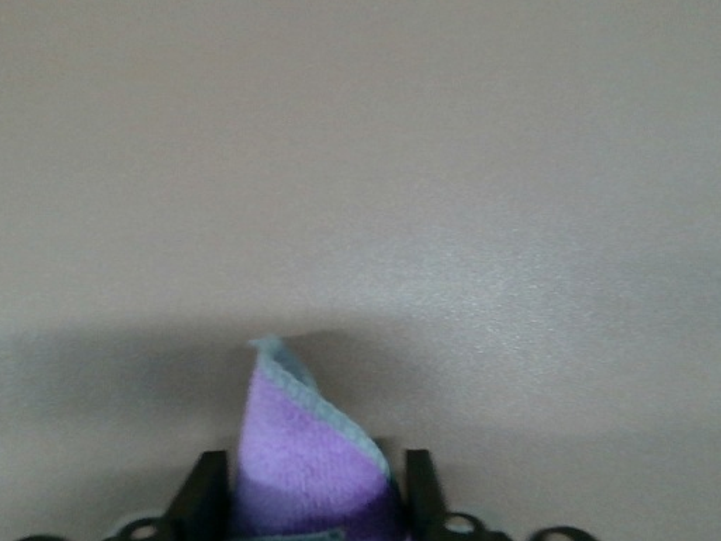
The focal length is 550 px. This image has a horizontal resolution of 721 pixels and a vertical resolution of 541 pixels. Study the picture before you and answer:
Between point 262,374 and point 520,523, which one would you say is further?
point 520,523

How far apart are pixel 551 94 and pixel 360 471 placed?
0.144 metres

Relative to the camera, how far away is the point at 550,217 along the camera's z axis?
0.623 feet

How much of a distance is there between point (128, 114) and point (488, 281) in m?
0.139

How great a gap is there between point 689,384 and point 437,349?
0.283ft

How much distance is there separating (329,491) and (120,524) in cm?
8.2

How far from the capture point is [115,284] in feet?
0.603

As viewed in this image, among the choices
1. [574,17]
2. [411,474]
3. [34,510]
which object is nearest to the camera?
[411,474]

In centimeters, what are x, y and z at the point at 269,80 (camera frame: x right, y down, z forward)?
(-3.3, -6.8, 19.4)

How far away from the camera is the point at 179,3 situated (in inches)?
7.73

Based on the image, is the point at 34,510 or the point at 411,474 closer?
the point at 411,474

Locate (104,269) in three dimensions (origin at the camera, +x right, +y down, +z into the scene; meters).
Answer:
(-0.088, 0.000, 0.184)

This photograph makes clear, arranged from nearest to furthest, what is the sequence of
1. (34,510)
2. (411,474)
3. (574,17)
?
(411,474), (34,510), (574,17)

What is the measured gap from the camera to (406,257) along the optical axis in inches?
7.36

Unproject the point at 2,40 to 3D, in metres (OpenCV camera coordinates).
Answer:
(-0.130, -0.083, 0.194)

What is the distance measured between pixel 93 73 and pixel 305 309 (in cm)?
11.4

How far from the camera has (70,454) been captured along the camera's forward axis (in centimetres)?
17.6

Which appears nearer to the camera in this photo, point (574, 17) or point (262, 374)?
point (262, 374)

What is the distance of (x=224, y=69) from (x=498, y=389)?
0.147m

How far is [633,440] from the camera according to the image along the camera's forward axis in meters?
0.181

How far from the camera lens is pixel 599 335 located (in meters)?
0.185

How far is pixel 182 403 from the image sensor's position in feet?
0.588

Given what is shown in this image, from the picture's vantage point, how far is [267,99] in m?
0.193
